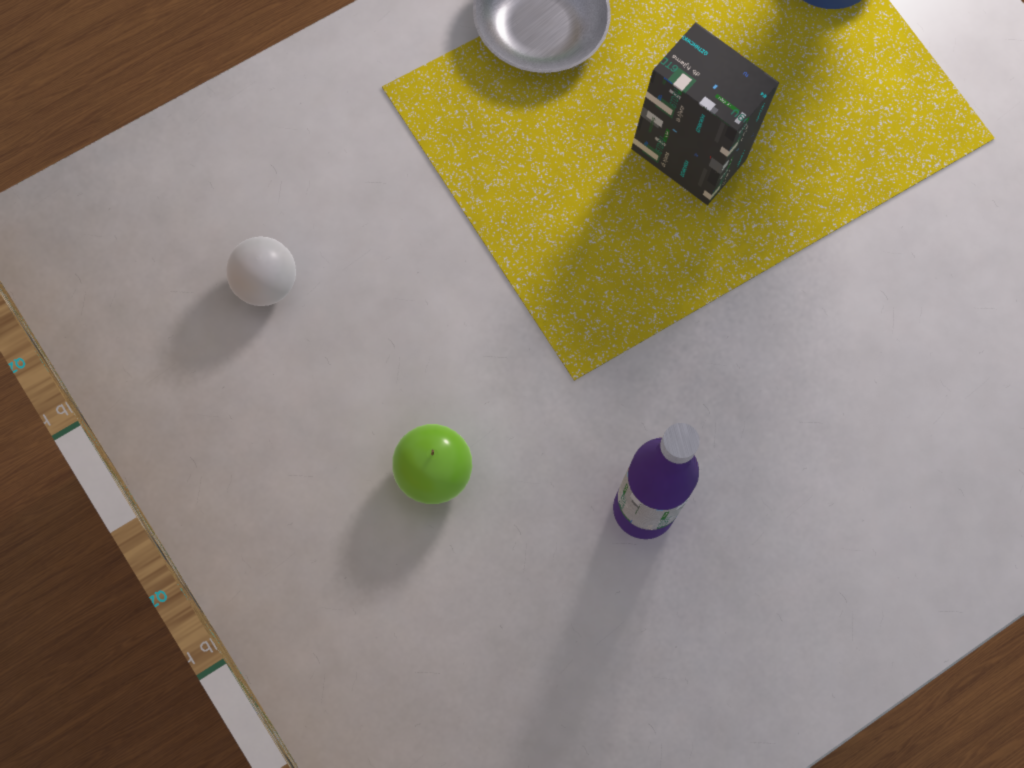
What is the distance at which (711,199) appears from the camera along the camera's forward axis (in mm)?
1644

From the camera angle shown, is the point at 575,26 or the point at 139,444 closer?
the point at 139,444

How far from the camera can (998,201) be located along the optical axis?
1673 millimetres

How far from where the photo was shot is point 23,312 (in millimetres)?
1577

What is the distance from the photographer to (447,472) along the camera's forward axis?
1.484m

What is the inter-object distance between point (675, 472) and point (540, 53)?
53.9 centimetres

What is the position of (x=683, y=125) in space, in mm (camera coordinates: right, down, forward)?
(164, -247, 1554)

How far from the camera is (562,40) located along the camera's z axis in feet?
5.566

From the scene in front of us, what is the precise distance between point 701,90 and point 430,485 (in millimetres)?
442

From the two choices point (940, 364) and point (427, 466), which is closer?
point (427, 466)

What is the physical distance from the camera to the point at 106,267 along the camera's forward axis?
159.7 cm

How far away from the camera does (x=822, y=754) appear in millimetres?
1486

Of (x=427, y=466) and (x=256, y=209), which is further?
(x=256, y=209)

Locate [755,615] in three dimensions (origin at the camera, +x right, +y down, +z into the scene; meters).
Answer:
(0.228, 0.217, 1.523)

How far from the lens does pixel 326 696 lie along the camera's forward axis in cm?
147.8

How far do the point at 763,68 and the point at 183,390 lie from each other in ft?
2.246

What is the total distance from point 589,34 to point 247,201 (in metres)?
0.395
